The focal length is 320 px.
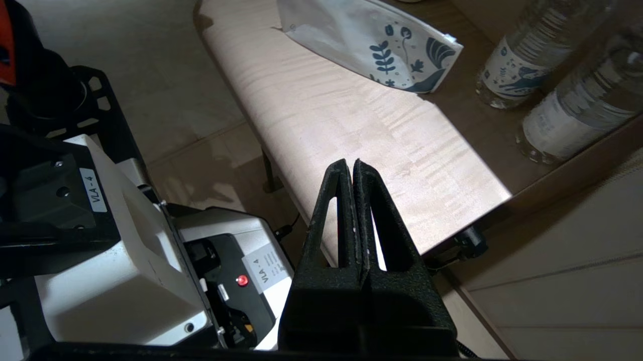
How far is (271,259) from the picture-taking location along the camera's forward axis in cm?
83.0

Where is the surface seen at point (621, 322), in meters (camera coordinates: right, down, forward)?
(0.570, 0.270, 0.613)

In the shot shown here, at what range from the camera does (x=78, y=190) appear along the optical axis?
0.766 feet

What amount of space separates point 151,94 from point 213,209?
0.75 m

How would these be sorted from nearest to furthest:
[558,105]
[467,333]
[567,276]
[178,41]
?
[558,105] → [567,276] → [467,333] → [178,41]

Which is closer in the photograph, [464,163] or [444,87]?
[464,163]

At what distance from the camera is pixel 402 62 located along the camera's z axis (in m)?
0.39

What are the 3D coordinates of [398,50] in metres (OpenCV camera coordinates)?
(0.089, -0.155, 0.383)

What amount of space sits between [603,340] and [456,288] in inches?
18.51

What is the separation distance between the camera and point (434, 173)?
1.245ft

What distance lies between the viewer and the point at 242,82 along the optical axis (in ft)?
1.39

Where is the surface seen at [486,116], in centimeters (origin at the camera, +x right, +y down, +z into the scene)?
(21.3, -8.5, 42.0)

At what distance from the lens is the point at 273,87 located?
414mm

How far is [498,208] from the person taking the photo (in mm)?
369

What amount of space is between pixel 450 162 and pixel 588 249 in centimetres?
40.7

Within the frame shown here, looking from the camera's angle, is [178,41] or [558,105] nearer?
[558,105]

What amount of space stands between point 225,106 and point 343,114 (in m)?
1.04

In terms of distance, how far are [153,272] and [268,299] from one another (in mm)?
553

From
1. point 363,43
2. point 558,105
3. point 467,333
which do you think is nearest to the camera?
point 558,105

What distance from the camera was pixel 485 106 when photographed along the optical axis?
0.43 metres

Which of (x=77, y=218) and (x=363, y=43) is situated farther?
(x=363, y=43)

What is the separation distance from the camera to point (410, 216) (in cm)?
35.5

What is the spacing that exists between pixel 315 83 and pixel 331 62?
43mm
